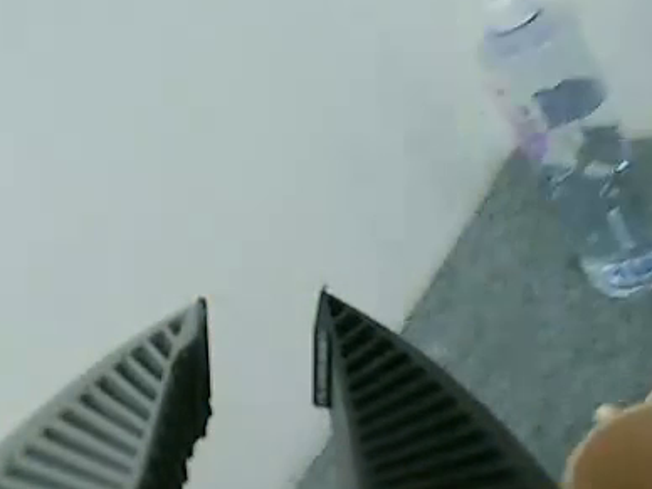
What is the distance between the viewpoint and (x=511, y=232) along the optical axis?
2.216 ft

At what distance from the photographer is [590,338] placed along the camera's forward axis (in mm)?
527

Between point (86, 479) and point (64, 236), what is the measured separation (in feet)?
1.384

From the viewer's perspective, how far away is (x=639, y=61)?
64.2 centimetres

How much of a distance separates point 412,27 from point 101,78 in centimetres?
31.3

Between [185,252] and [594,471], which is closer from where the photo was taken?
[594,471]

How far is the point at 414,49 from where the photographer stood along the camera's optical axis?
27.15 inches

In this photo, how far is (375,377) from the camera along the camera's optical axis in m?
0.107

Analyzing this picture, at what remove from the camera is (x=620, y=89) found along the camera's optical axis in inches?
26.29

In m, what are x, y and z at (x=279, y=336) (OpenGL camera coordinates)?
(-0.036, -0.071, -0.590)

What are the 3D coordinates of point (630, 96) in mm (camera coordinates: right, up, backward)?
(265, 129, -666)

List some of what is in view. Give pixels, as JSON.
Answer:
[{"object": "clear plastic water bottle", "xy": [570, 147]}]

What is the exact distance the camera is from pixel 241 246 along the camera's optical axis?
0.567m

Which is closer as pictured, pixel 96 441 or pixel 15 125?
pixel 96 441

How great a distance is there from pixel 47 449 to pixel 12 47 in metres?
0.424

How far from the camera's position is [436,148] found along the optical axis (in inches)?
28.02

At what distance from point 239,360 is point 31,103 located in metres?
0.236

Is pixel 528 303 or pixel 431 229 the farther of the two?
pixel 431 229
